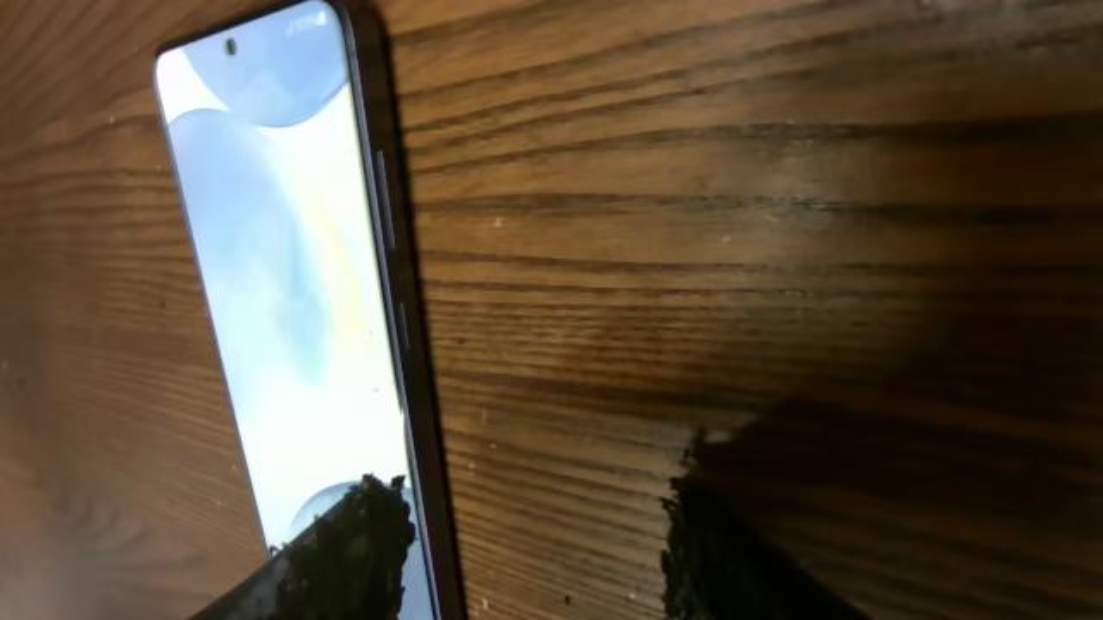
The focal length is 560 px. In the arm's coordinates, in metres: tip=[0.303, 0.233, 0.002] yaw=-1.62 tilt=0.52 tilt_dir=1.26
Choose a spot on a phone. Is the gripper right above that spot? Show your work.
Phone: pixel (273, 83)
Where the gripper would land: (582, 470)
Error right in the picture ≈ -0.068 m
Error up in the picture ≈ 0.071 m
Picture right, in the arm's axes = (cos(yaw), sin(yaw)) = (cos(-1.62), sin(-1.62)) = (-0.049, -0.999)
Picture up, in the arm's axes = (-sin(yaw), cos(yaw)) = (0.999, -0.049)
Move = error right · picture right + error up · picture up = -0.068 · (-0.049, -0.999) + 0.071 · (0.999, -0.049) = (0.074, 0.064) m
Target = tip + move = (0.303, 0.233) + (0.074, 0.064) = (0.377, 0.297) m
Distance to move = √(0.074² + 0.064²) = 0.098 m
Lined up (within 0.02 m)? 0.098 ≥ 0.02, so no
